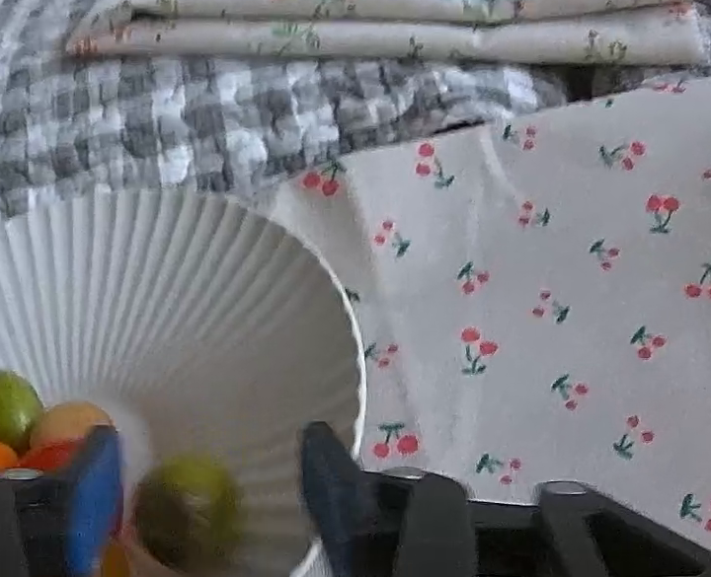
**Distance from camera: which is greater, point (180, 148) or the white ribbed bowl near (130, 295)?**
Point (180, 148).

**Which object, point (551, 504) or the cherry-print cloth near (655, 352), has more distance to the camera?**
The cherry-print cloth near (655, 352).

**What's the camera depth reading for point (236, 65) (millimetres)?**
324 millimetres.

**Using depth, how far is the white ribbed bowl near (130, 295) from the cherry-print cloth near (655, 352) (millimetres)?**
184 millimetres.

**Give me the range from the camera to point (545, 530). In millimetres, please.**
85 millimetres.

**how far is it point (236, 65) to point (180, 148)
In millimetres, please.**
51 millimetres.

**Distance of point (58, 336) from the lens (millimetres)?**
262 millimetres.

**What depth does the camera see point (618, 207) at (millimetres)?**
264 millimetres.

